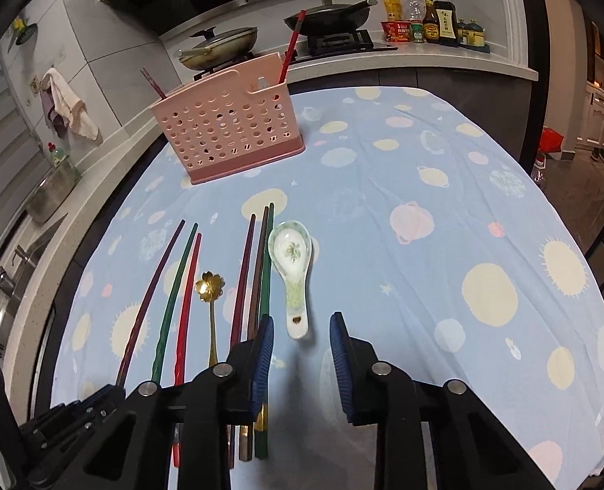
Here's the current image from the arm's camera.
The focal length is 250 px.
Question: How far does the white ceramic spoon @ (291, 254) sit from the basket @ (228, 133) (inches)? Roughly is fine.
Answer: Straight line: 8 inches.

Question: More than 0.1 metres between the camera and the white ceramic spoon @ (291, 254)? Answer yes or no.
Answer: yes

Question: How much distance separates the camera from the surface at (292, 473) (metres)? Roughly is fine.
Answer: 0.11 metres, roughly.

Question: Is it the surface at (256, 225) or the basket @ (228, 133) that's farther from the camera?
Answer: The basket @ (228, 133) is farther.

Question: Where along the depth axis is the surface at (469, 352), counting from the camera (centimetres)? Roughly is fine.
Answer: Around 13 centimetres.

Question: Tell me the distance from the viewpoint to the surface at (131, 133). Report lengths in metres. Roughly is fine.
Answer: Depth: 0.66 metres.

